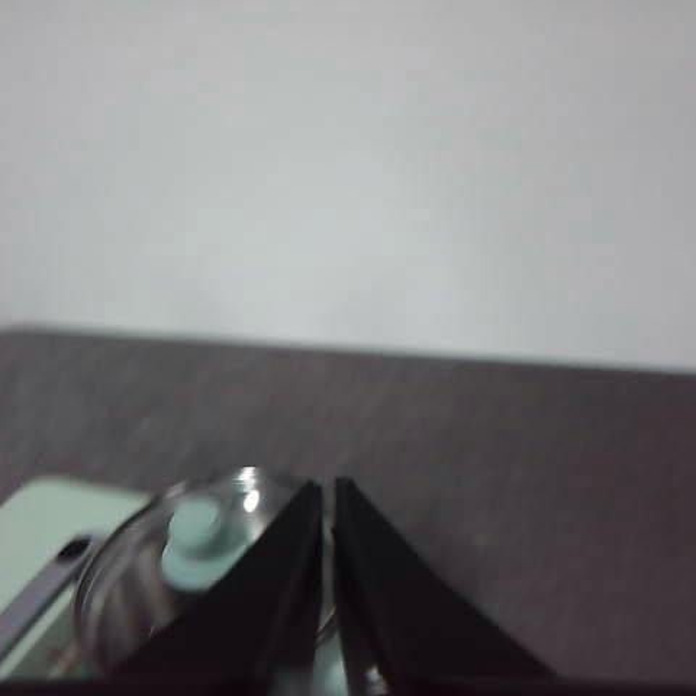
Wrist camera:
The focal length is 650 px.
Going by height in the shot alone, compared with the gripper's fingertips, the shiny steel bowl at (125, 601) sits lower.
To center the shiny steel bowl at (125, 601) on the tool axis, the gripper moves 0.120 m left and 0.214 m down.
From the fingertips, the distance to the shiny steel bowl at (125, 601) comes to 0.322 m.
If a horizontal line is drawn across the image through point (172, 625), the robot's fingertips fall above it.
